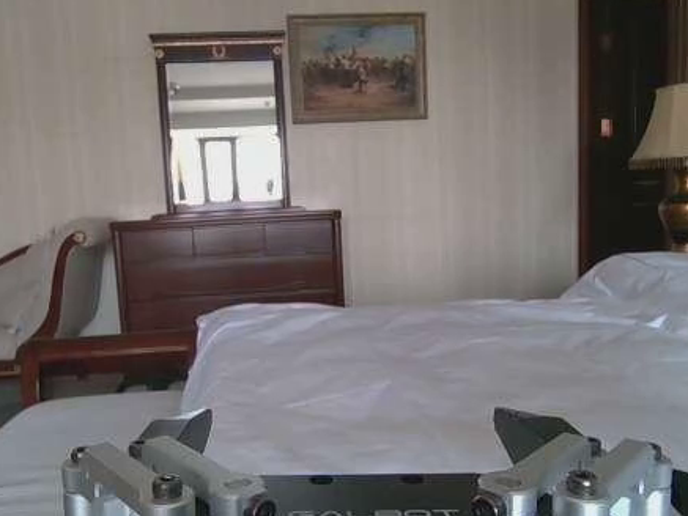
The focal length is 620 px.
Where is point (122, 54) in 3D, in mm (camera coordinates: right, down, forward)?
(-1229, -1128, 3427)

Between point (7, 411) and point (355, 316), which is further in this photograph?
point (7, 411)

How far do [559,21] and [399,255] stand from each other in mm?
1712

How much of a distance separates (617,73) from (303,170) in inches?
75.66

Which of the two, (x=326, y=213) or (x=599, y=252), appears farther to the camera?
(x=599, y=252)

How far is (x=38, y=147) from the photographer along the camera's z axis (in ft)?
11.111

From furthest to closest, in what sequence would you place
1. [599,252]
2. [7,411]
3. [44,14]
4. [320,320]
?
1. [599,252]
2. [44,14]
3. [7,411]
4. [320,320]

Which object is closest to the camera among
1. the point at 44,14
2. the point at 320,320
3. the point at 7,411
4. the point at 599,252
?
the point at 320,320

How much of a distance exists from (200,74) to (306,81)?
594 millimetres

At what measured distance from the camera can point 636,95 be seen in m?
3.659

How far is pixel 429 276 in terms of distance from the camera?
12.514ft

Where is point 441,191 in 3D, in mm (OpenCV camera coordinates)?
(586, -401, 3789)

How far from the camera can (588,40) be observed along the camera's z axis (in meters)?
3.746

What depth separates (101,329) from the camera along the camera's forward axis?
3.441 metres

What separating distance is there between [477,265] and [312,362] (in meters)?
2.874

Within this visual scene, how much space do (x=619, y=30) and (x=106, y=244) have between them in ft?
10.294

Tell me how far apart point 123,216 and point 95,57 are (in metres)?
0.883

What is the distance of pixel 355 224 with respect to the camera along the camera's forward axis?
3.717 meters

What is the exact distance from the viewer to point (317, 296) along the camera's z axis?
3239 mm

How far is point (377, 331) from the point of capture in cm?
136.4

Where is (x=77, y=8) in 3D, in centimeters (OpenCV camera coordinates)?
(-145.2, -136.3, 337.2)

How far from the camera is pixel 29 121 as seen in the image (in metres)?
3.371

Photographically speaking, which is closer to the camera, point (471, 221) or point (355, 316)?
point (355, 316)
